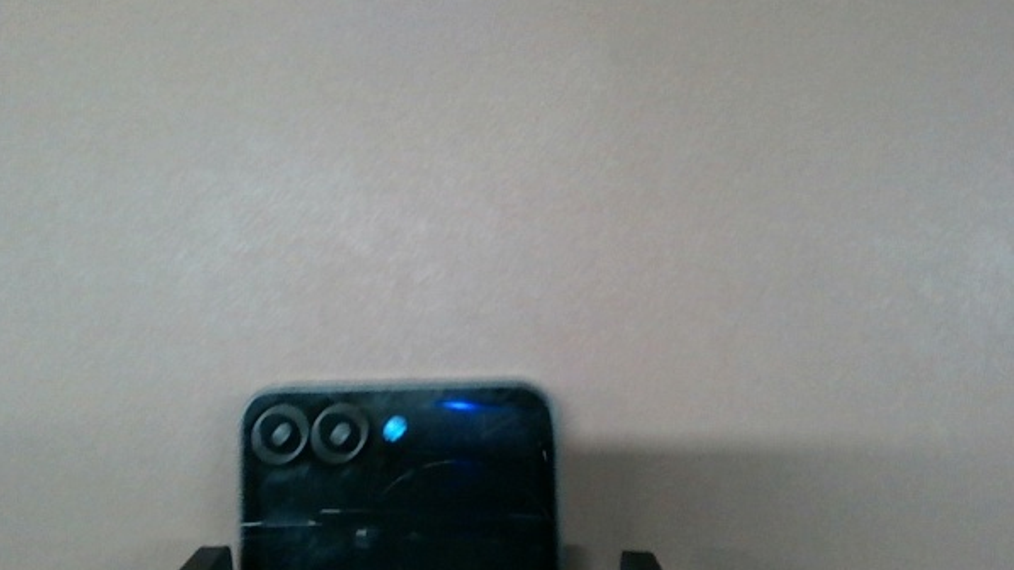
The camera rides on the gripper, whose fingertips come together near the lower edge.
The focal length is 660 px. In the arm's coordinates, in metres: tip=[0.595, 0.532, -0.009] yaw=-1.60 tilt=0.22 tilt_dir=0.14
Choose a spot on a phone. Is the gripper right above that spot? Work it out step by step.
Phone: pixel (402, 506)
Spot straight below the gripper: (432, 567)
Offset right in the picture ≈ -0.006 m
Offset up in the picture ≈ 0.018 m
Picture right, in the arm's axes = (cos(yaw), sin(yaw)) = (cos(-1.60), sin(-1.60)) = (-0.029, -1.000)
Picture up, in the arm's axes = (-sin(yaw), cos(yaw)) = (1.000, -0.029)
Move = offset right * picture right + offset up * picture up = -0.006 * (-0.029, -1.000) + 0.018 * (1.000, -0.029) = (0.018, 0.005) m
New position = tip + move = (0.595, 0.532) + (0.018, 0.005) = (0.613, 0.537) m
Length of the move = sqrt(0.018^2 + 0.005^2) = 0.019 m
Lined up (within 0.02 m)? 0.019 < 0.02, so yes
